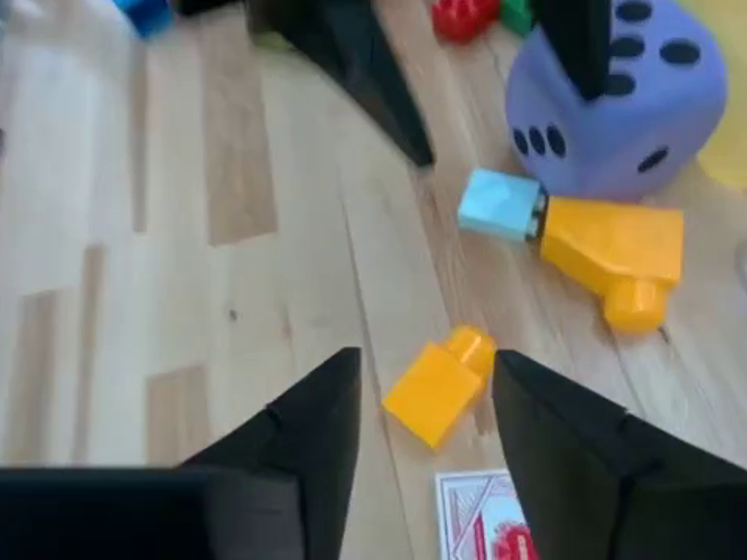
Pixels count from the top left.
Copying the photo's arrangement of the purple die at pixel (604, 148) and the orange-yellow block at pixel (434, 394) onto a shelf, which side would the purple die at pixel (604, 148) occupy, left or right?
right
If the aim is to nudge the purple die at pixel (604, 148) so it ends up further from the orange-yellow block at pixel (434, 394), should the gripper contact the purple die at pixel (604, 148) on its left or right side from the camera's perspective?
left
